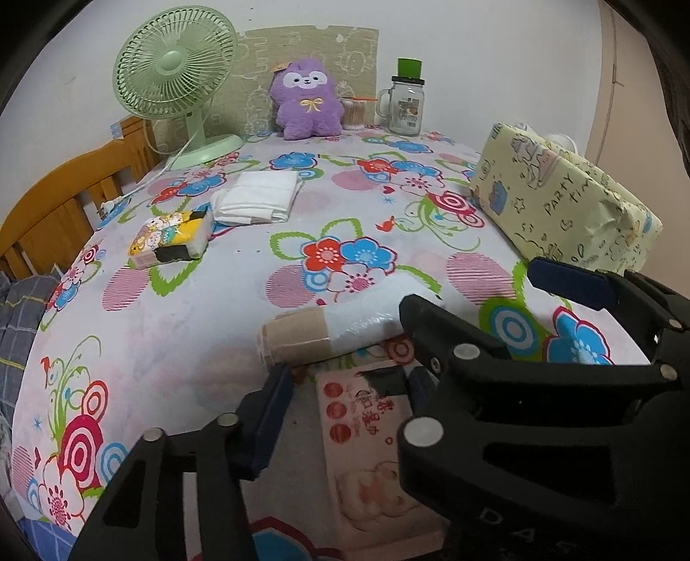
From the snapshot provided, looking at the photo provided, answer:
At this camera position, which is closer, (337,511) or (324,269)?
(337,511)

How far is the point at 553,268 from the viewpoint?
0.115 m

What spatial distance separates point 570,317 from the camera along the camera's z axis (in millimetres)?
155

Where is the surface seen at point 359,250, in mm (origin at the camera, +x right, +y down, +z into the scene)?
(9, -39, 199)

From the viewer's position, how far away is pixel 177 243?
176 mm

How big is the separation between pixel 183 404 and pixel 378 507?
0.106 metres

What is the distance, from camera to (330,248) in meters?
0.199

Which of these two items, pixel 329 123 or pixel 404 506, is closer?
pixel 404 506

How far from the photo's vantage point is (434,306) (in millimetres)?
91

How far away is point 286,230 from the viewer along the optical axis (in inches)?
8.49

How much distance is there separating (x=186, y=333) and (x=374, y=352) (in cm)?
11.4

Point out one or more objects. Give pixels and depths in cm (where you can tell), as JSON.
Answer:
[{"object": "pale green desk fan", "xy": [173, 64]}, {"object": "glass handled jar", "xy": [406, 105]}, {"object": "floral-cloth table", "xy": [173, 329], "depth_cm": 14.4}]

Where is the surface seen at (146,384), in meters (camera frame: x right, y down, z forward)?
(-0.117, 0.048, 0.116)

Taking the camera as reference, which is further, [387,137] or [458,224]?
[387,137]

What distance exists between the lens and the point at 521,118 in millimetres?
618

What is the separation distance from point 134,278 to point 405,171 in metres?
0.336

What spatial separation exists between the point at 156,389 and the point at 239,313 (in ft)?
0.233

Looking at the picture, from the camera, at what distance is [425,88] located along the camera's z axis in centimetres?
52.9
